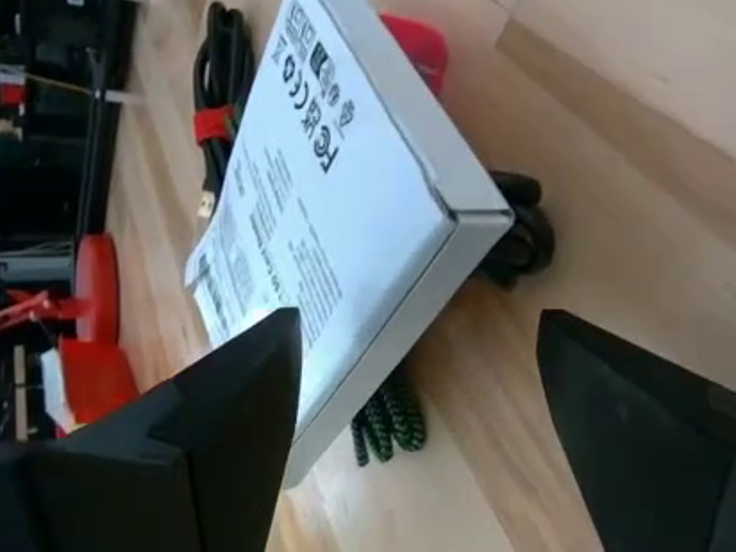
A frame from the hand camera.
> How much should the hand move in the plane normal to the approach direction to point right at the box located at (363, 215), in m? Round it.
Left: 0.01 meters, up: 0.02 meters.
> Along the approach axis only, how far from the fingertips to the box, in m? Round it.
0.01 meters.
